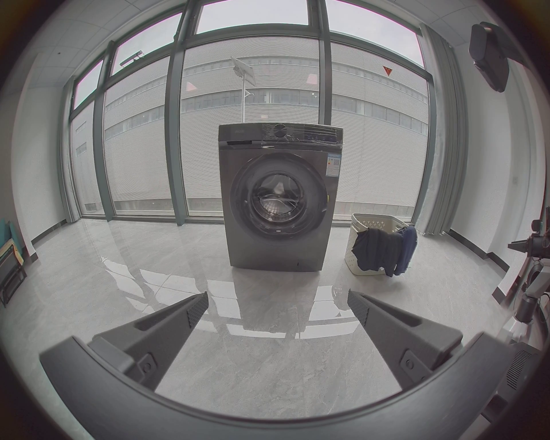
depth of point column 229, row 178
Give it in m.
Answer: That's 0.703 m.
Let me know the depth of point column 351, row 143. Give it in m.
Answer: It's 1.291 m away.
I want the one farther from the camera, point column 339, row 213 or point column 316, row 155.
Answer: Looks like point column 339, row 213.
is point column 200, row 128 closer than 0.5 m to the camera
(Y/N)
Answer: N
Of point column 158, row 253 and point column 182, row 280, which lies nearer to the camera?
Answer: Point column 182, row 280, I think.
